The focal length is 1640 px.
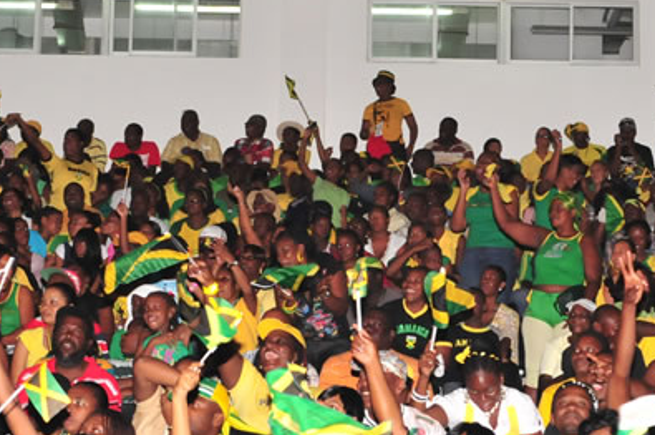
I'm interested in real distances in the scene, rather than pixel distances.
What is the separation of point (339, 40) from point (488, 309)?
25.9 feet

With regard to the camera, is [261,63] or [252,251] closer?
[252,251]

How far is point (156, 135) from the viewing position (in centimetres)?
1780

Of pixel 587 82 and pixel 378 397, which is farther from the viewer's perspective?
pixel 587 82

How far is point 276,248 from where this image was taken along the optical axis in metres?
11.4

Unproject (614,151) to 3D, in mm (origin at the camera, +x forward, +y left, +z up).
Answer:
(15545, -2735, 627)

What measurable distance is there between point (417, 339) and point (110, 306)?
2.08 metres

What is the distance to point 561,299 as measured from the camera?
11072 millimetres

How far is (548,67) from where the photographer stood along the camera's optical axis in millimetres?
17817

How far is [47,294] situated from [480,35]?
9.34m

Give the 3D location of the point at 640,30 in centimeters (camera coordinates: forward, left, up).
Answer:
(1783, -342, 204)

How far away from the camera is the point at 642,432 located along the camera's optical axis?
5471 mm

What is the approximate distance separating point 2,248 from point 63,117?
6.65 meters

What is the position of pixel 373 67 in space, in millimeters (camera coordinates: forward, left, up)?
(17919, -508, 1630)

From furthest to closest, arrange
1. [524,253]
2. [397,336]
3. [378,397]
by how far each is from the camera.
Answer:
1. [524,253]
2. [397,336]
3. [378,397]

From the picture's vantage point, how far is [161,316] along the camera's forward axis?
933 cm

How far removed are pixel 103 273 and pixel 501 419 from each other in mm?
3939

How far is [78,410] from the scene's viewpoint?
753cm

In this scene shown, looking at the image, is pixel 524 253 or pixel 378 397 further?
pixel 524 253

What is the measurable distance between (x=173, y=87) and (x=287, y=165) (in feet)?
12.1

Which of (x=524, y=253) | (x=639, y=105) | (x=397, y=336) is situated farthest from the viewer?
(x=639, y=105)

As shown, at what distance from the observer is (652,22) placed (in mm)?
17858

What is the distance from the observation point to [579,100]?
17.7 metres
